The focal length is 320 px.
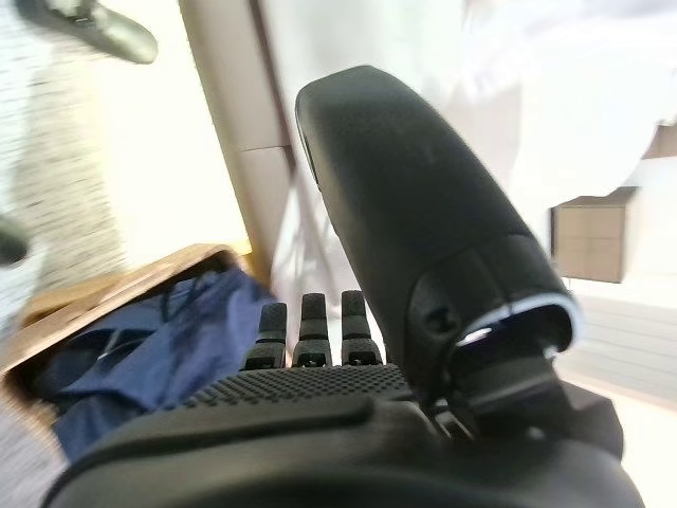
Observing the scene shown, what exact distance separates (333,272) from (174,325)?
0.257 metres

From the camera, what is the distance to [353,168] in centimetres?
6.2

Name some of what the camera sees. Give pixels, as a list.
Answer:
- basket [63,308]

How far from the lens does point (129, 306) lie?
0.455m

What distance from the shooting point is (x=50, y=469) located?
64.9 centimetres

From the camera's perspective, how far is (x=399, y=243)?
0.052 metres

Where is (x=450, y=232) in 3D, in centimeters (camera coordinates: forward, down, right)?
(4.9, -0.3, 1.7)

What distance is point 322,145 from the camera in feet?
0.233

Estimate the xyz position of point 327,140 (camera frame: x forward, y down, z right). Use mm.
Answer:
(69, -23, -2)

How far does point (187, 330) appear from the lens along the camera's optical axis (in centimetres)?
45.3

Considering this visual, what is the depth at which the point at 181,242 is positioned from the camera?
2.553 feet

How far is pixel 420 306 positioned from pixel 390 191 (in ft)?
0.067

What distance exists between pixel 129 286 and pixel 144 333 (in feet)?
0.234

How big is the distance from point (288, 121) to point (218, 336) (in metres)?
0.345

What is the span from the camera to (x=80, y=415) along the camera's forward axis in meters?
0.389
